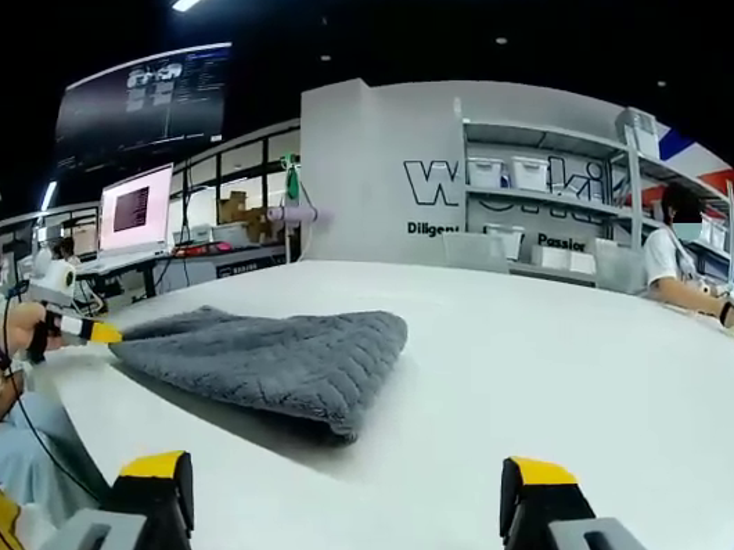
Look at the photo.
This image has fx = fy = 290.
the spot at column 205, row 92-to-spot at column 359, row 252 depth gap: 85.9in.
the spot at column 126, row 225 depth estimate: 24.3in.
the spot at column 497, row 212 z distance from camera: 88.7in.
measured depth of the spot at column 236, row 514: 4.1in.
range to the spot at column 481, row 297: 23.0in.
